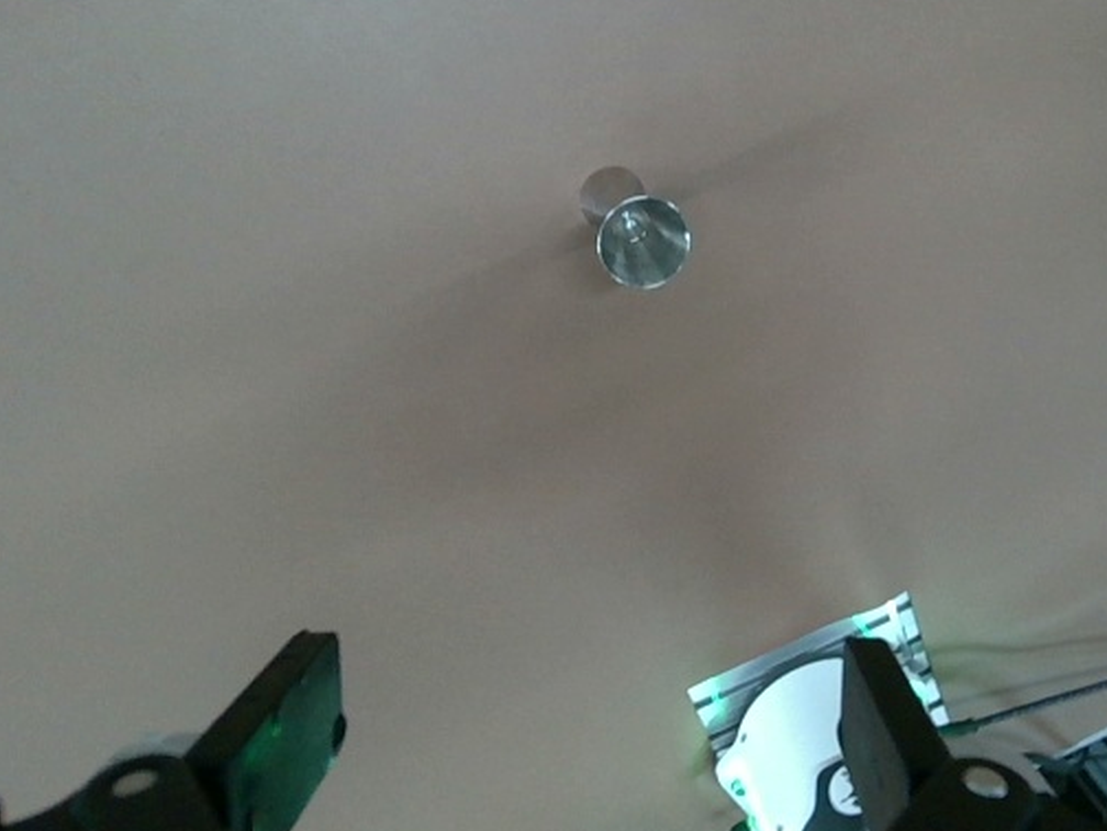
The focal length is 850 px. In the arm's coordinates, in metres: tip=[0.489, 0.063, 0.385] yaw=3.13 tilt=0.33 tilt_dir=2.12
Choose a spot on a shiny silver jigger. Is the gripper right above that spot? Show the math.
Shiny silver jigger: at (644, 236)
Going straight down, the gripper lands at: (514, 205)
Error right in the picture ≈ 0.062 m
Error up in the picture ≈ 0.004 m
Picture right, in the arm's axes = (cos(yaw), sin(yaw)) = (cos(3.13), sin(3.13)) = (-1.000, 0.012)
Picture up, in the arm's axes = (-sin(yaw), cos(yaw)) = (-0.012, -1.000)
Move = error right * picture right + error up * picture up = 0.062 * (-1.000, 0.012) + 0.004 * (-0.012, -1.000) = (-0.062, -0.003) m
New position = tip + move = (0.489, 0.063) + (-0.062, -0.003) = (0.427, 0.060) m
Length of the move = sqrt((-0.062)^2 + (-0.003)^2) = 0.062 m
Lined up (within 0.02 m)? 0.062 >= 0.02, so no
